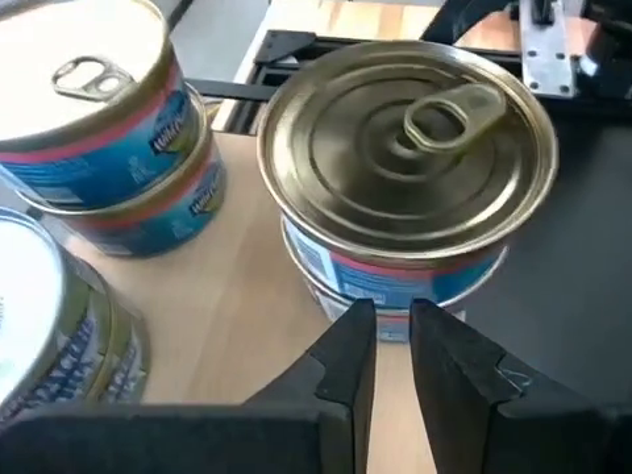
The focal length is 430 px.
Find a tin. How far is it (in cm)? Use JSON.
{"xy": [144, 225], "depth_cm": 18.0}
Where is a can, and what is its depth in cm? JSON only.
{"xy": [74, 116], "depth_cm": 13.9}
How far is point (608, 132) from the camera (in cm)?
43.2
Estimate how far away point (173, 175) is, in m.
0.174
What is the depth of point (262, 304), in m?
0.189
